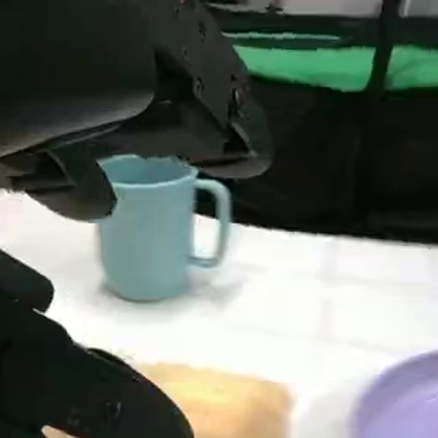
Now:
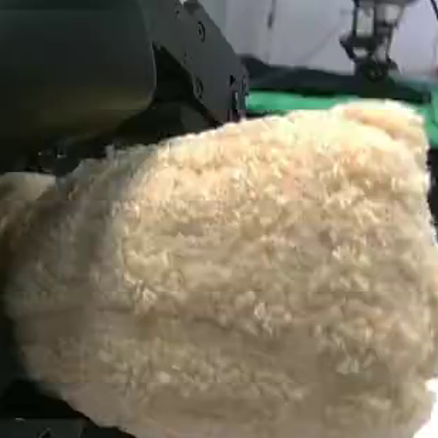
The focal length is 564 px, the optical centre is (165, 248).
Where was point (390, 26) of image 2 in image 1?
out of view
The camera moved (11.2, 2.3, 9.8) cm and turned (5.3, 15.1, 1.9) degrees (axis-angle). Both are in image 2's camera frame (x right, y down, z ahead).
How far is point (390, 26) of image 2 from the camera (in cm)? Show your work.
Same point in image 1: out of view, so can't triangulate
Estimated depth ≈ 109.7 cm
